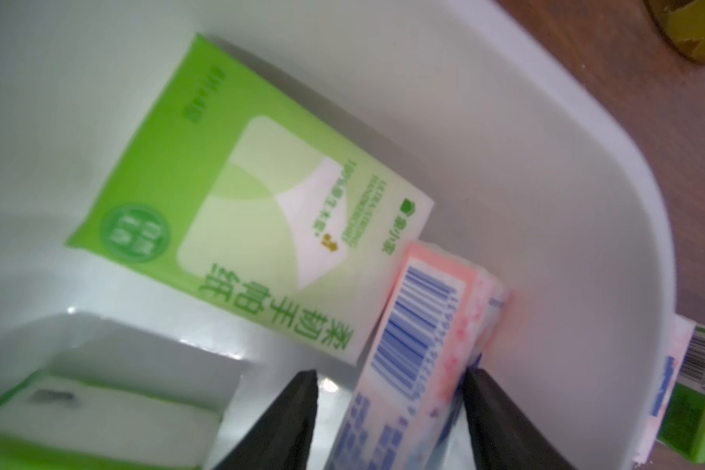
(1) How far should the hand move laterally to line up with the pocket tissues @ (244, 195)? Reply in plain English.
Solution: The sideways correction needed to align the end effector with the pocket tissues @ (244, 195) is 0.042 m to the left.
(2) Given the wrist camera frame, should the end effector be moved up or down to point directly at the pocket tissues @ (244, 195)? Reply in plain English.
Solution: In the gripper's camera frame, the direction toward the pocket tissues @ (244, 195) is up.
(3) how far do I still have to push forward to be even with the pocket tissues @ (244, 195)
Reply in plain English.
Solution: Along the gripper's pointing direction, the pocket tissues @ (244, 195) lies ahead of the fingertips by 0.007 m.
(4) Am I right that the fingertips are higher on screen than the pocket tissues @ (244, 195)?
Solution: No.
